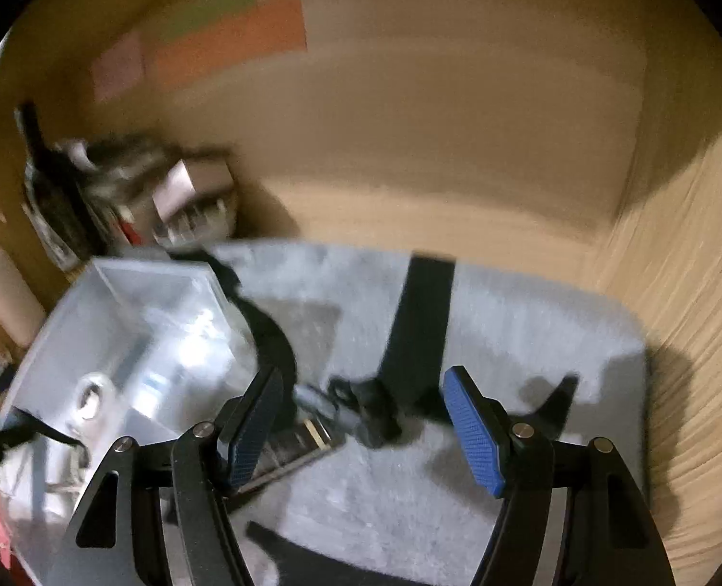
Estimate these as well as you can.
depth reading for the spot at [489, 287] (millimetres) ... 229
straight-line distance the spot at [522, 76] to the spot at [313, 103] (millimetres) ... 195
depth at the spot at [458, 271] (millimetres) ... 247
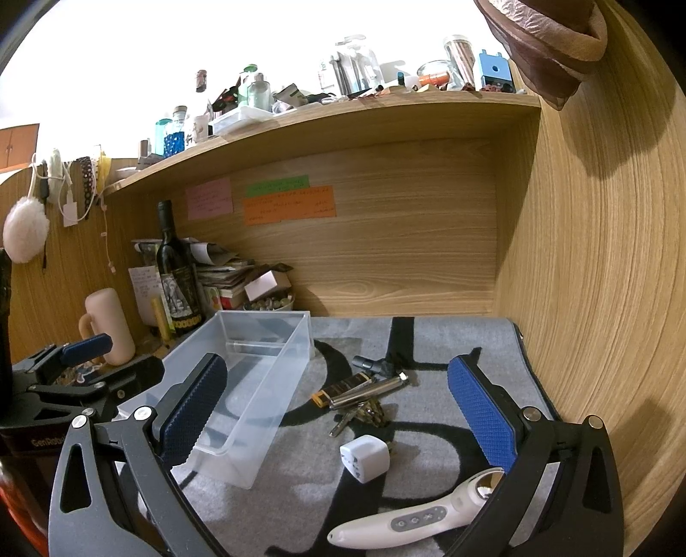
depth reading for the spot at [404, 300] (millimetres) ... 533
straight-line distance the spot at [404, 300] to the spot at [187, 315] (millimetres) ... 435
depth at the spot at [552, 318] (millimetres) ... 239
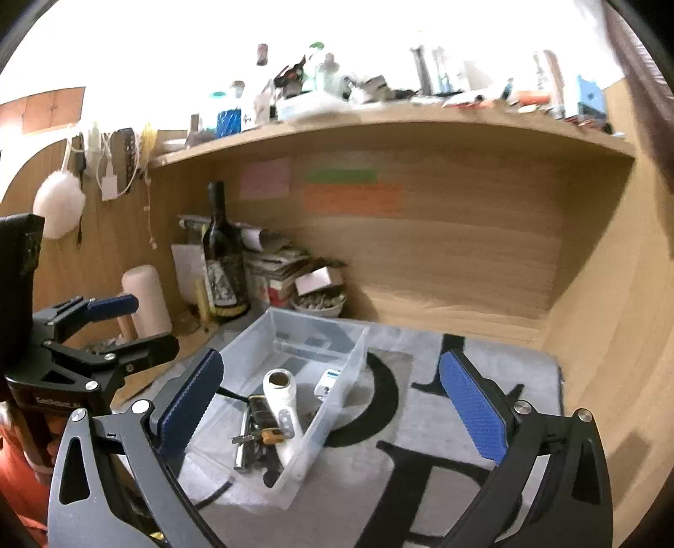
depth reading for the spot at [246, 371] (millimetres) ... 357
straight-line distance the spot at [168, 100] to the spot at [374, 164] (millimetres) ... 526
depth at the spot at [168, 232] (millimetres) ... 498
